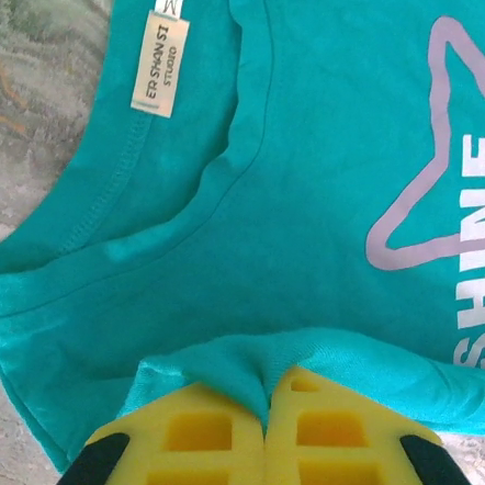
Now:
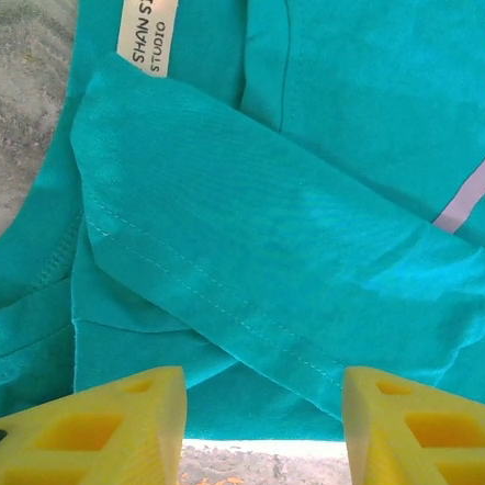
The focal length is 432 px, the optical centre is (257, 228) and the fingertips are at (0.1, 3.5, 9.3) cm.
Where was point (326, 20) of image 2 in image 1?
[302, 54]
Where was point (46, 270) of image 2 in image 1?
[70, 239]
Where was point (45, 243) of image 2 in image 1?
[71, 217]
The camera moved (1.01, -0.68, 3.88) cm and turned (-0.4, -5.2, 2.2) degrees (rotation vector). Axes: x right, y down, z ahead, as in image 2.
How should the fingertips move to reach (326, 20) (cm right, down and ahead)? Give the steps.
Match in image 1: (302, 54)
Lens distortion: small
Corrected for the turn = (302, 54) rotated by (0.4, 5.2, -2.2) degrees = (335, 46)
Shift in y = 46 - 20 = 26 px
Pixels from centre = 46 - 228 = -182 px
Depth = (focal length * move down - pixels from centre * move ahead) / shift = (432 * (-0.68) - (-182) * 3.88) / 26 = (-293.76 - (-706.16)) / 26 = 412.4 / 26 = 15.9 cm
Right of the camera = (x - centre x) * depth / focal length = (326 - 257) * 15.9 / 432 = 2.5 cm
Down from the camera = (y - centre y) * depth / focal length = (20 - 228) * 15.9 / 432 = -7.7 cm
From the fingertips = (right, down, depth) - fingertips = (2.5, -7.7, 15.9) - (0.1, 3.5, 9.3) = (2.4, -11.2, 6.6) cm
Between the fingers? no
